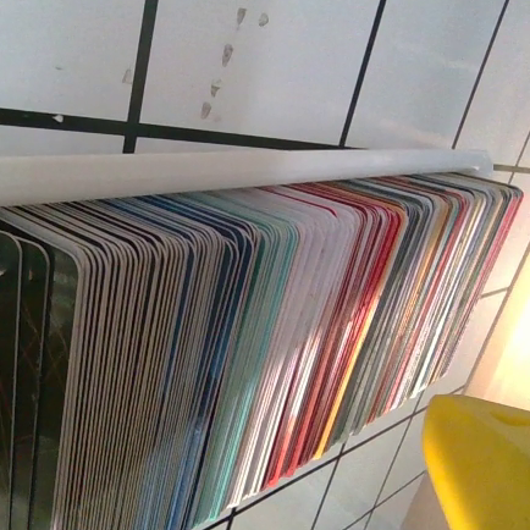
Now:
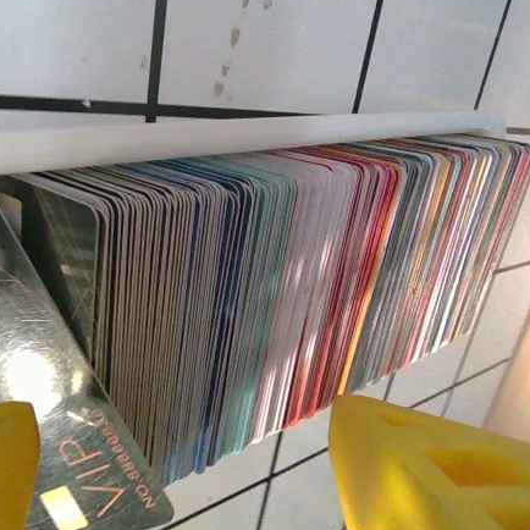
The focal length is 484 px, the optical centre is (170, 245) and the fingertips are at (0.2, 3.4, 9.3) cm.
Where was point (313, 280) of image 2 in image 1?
[305, 333]
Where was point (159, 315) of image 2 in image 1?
[138, 381]
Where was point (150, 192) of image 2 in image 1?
[138, 240]
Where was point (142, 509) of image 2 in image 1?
out of view
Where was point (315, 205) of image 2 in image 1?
[316, 253]
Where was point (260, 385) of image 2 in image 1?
[241, 447]
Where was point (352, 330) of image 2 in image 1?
[339, 382]
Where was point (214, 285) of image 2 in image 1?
[202, 345]
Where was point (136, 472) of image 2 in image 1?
out of view
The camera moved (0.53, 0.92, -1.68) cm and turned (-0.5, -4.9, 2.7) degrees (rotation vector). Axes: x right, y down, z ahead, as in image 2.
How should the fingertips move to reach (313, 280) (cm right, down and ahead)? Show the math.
In image 1: (305, 333)
Lens distortion: small
With the camera's turn undone = (305, 333) rotated by (0.5, 4.9, -2.7) degrees = (355, 323)
Parallax in y = 323 - 280 = 43 px
Pixels from centre = 323 - 245 = 78 px
Depth = (focal length × move down - pixels from centre × move ahead) / parallax = (484 × 0.92 - 78 × (-1.68)) / 43 = (445.28 - (-131.04)) / 43 = 576.32 / 43 = 13.4 cm
Right of the camera = (x - centre x) × depth / focal length = (313 - 170) × 13.4 / 484 = 4.0 cm
Down from the camera = (y - centre y) × depth / focal length = (280 - 245) × 13.4 / 484 = 1.0 cm
From the fingertips = (right, down, depth) - fingertips = (4.0, 1.0, 13.4) - (0.2, 3.4, 9.3) = (3.8, -2.4, 4.1) cm
If I closed now, would that point be between the fingertips? no
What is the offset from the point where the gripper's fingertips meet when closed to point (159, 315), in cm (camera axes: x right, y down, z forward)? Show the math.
In image 1: (138, 381)
Lens distortion: small
With the camera's turn undone = (138, 381) rotated by (0.5, 4.9, -2.7) degrees = (186, 377)
Parallax in y = 377 - 315 = 62 px
Pixels from centre = 377 - 245 = 132 px
Depth = (focal length × move down - pixels from centre × move ahead) / parallax = (484 × 0.92 - 132 × (-1.68)) / 62 = (445.28 - (-221.76)) / 62 = 667.04 / 62 = 10.8 cm
Right of the camera = (x - centre x) × depth / focal length = (159 - 170) × 10.8 / 484 = -0.2 cm
Down from the camera = (y - centre y) × depth / focal length = (315 - 245) × 10.8 / 484 = 1.6 cm
From the fingertips = (right, down, depth) - fingertips = (-0.2, 1.6, 10.8) - (0.2, 3.4, 9.3) = (-0.4, -1.8, 1.5) cm
If I closed now, would that point be between the fingertips? no
